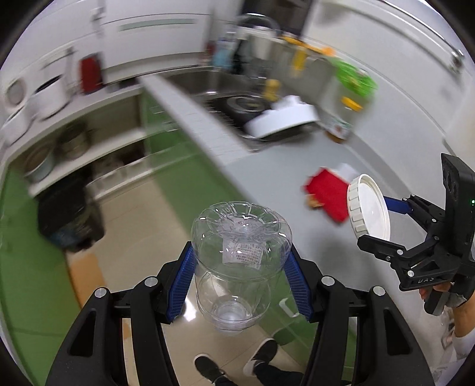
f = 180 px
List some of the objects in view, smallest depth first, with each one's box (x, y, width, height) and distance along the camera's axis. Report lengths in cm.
- red cloth: [304, 168, 45, 55]; 37.4 cm
- green plastic bag: [329, 58, 48, 39]; 40.6 cm
- white dish: [245, 103, 73, 35]; 44.5 cm
- metal pot: [226, 95, 40, 22]; 60.6 cm

